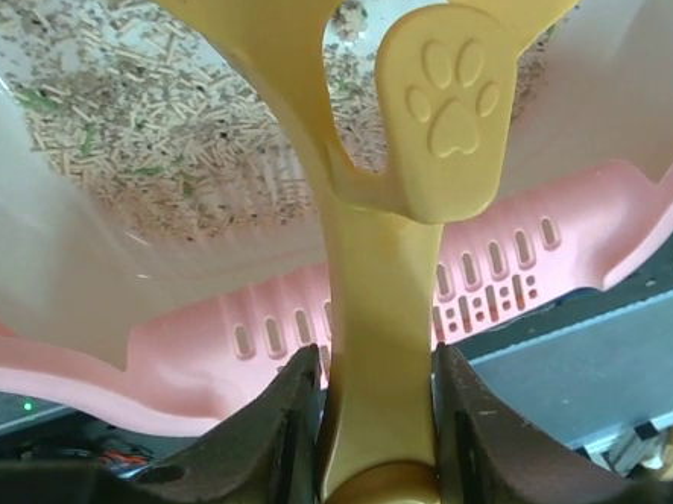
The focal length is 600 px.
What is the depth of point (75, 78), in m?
0.218
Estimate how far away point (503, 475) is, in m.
0.071
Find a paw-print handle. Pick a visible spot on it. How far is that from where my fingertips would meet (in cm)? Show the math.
Where the fingertips would meet: at (378, 354), depth ≈ 14.9 cm
Paw-print handle: at (447, 55), depth ≈ 8.5 cm
Forward = object depth - fingertip depth = 8.5 - 14.9 = -6.4 cm
Right of the fingertips ≈ 1.1 cm
Down from the fingertips ≈ -5.1 cm
Total distance = √(forward² + right² + down²) = √((-6.4)² + 1.1² + (-5.1)²) = 8.3 cm
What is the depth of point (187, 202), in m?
0.279
